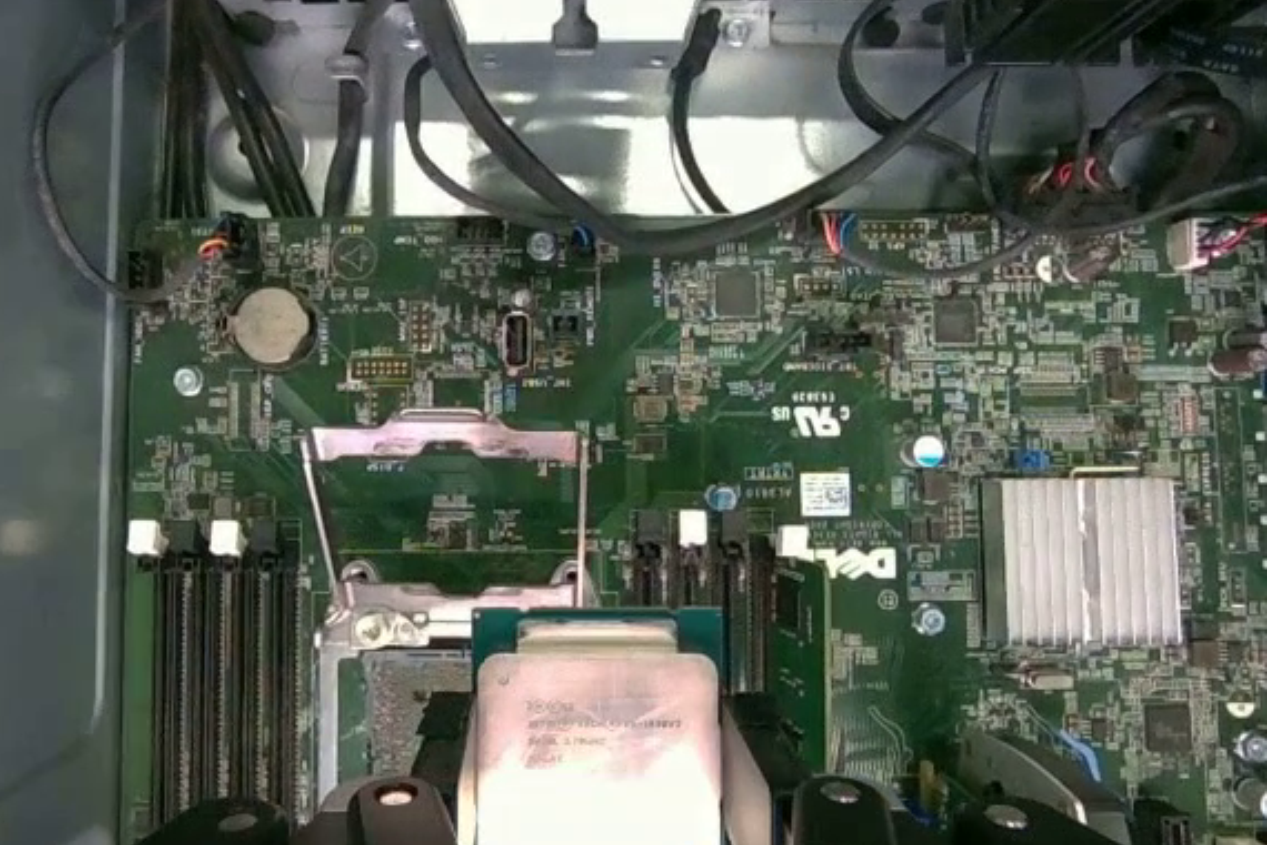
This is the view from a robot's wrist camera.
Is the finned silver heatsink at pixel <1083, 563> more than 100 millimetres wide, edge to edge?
no
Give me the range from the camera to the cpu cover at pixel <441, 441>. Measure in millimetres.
227 millimetres from the camera.
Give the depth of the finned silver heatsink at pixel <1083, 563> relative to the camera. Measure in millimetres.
217 millimetres from the camera.
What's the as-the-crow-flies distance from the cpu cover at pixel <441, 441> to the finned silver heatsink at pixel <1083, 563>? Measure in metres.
About 0.164 metres.
